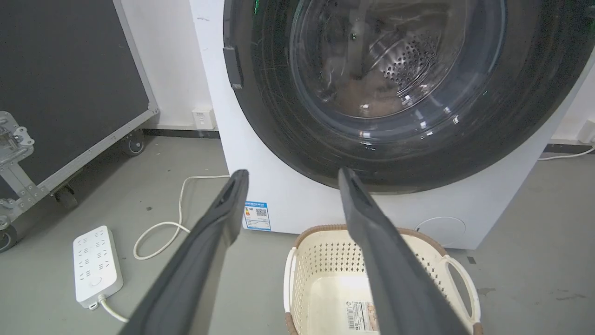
The 3D distance between the door at (279, 121) and the black case at (69, 79) comes to 778mm.
The 3D distance between the spot at pixel (510, 255) and the spot at pixel (461, 163) comes to 429mm.
The 3D distance between the spot at pixel (508, 47) and the spot at pixel (424, 215) comes to 356mm.
The 3D distance between the spot at pixel (316, 155) and the spot at pixel (369, 133) comes to 116mm.
Relative to the camera, the black case at (69, 79) sits at a depth of 691mm.
In this image, the depth of the door at (279, 121) is roughly 405mm.
The camera depth at the spot at pixel (369, 133) is 449mm.
